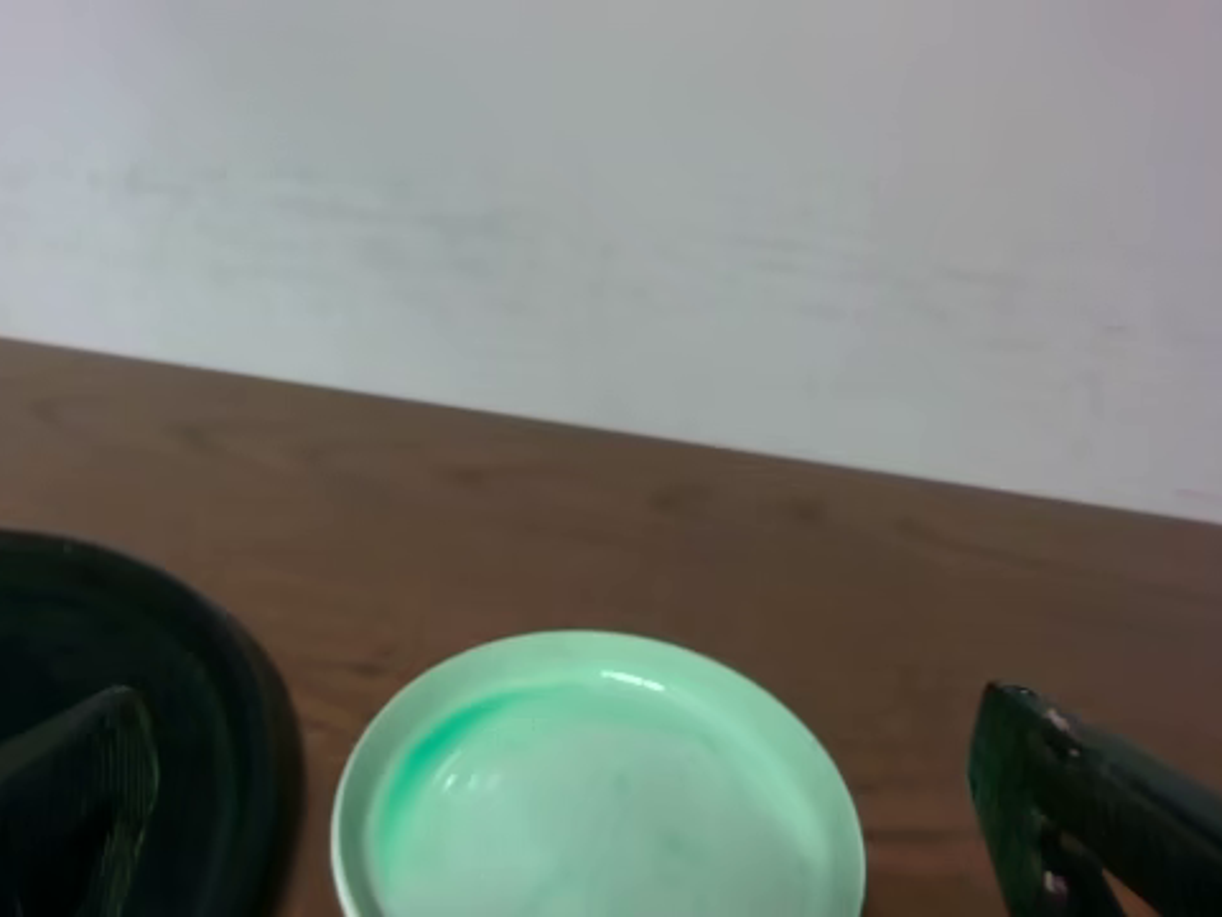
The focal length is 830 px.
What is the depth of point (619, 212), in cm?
57.8
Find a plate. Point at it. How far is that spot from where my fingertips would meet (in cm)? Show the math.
Where the fingertips would meet: pixel (543, 758), depth ≈ 9.5 cm
Plate: pixel (584, 775), depth ≈ 33.3 cm
Forward = object depth - fingertip depth = 33.3 - 9.5 = 23.8 cm
Right of the fingertips ≈ 1.6 cm
Down from the fingertips ≈ 9.5 cm
Straight-line distance = √(forward² + right² + down²) = √(23.8² + 1.6² + 9.5²) = 25.7 cm
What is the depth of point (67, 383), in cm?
65.7
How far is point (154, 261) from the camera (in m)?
0.659
